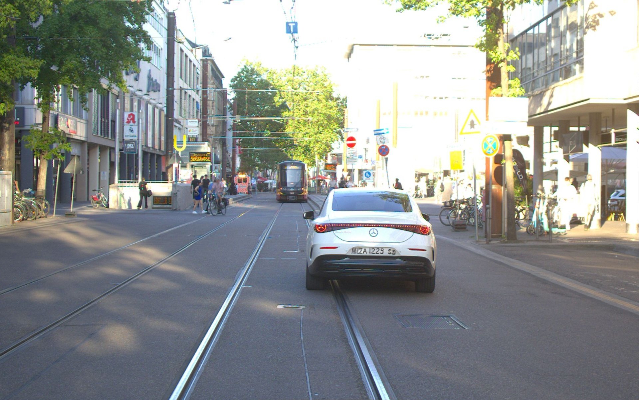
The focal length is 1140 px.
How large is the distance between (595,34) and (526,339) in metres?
23.4

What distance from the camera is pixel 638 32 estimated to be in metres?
32.7

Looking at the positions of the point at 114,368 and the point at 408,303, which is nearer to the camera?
the point at 114,368

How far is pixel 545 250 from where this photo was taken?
1080 inches

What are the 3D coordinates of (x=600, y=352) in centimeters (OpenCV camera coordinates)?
(271, 148, 1089)

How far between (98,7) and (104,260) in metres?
18.8

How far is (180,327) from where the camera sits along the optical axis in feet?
39.2

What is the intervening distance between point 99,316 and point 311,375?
14.9ft

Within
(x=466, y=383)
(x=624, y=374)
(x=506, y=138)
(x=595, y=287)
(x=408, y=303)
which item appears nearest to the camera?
(x=466, y=383)

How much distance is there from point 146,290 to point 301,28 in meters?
16.0

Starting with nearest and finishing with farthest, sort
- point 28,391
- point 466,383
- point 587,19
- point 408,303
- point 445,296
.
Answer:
1. point 28,391
2. point 466,383
3. point 408,303
4. point 445,296
5. point 587,19

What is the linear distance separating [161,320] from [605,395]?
5581 millimetres

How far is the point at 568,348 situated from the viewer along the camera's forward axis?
36.1 ft

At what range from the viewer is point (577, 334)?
12.0 meters

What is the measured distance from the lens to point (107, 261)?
2191 centimetres

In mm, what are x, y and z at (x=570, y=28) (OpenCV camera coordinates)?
(8353, -5469, 37586)

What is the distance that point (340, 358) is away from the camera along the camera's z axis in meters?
9.99

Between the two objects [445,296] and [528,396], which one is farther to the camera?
[445,296]

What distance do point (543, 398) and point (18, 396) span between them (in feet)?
12.4

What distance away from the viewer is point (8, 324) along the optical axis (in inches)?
479

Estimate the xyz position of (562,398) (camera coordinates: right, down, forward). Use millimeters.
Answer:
(1810, 1481, 8425)

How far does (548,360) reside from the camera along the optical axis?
10.2m

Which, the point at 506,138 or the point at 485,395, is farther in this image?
the point at 506,138
